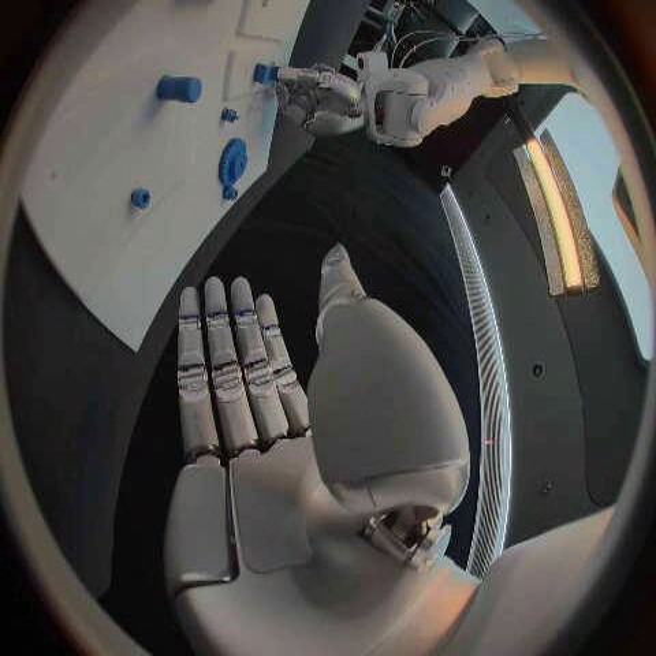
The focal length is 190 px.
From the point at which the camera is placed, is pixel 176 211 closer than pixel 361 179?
Yes

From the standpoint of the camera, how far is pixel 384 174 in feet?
5.33

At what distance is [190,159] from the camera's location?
0.14m

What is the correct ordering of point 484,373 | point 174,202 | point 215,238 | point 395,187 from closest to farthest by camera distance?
1. point 174,202
2. point 215,238
3. point 484,373
4. point 395,187

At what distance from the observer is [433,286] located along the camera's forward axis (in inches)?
51.89

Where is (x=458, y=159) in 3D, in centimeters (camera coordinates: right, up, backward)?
(203.8, 204.8, -190.4)

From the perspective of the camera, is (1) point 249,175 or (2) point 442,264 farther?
(2) point 442,264

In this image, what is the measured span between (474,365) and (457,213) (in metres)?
1.74

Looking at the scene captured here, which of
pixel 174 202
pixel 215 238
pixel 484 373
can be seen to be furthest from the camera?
pixel 484 373

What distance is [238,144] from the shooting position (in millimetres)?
199

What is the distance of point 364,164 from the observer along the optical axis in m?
1.51

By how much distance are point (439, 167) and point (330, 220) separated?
253.0 cm

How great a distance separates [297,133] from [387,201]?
1.26m

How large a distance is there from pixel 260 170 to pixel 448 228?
2.55 m

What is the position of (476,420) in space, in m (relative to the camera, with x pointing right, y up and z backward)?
(1.214, -0.598, -1.103)

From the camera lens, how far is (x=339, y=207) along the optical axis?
3.660 ft

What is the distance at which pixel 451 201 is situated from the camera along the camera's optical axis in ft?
6.89

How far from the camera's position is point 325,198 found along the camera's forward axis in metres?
1.09

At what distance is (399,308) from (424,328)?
0.770ft

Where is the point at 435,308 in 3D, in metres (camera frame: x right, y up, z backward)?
(0.832, 0.114, -1.235)

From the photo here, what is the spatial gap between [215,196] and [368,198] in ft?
4.46

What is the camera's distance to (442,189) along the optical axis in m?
2.33

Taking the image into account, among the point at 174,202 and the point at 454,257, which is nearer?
the point at 174,202
